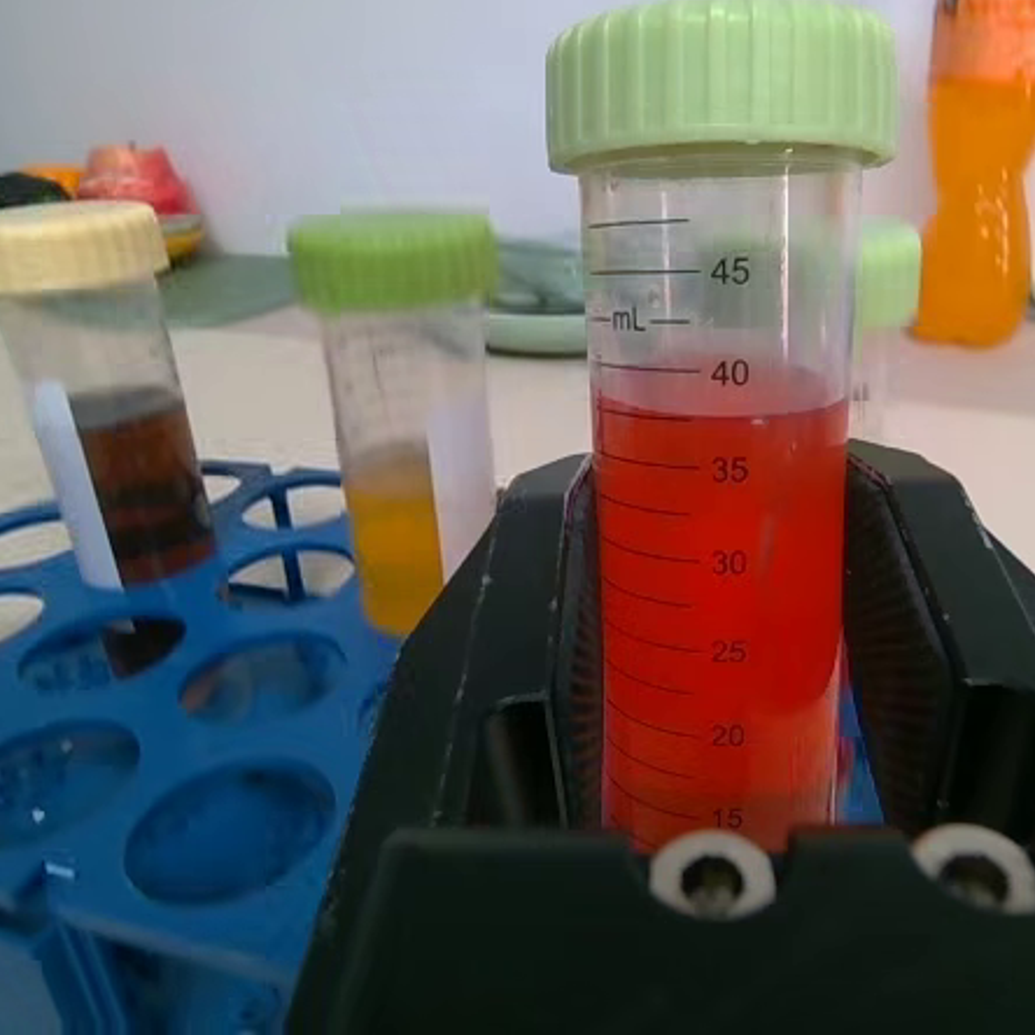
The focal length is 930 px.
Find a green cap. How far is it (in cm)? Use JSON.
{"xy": [765, 73], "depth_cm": 7.5}
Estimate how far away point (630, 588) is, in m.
0.10
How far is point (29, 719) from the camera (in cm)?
15.5
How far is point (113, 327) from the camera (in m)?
0.17
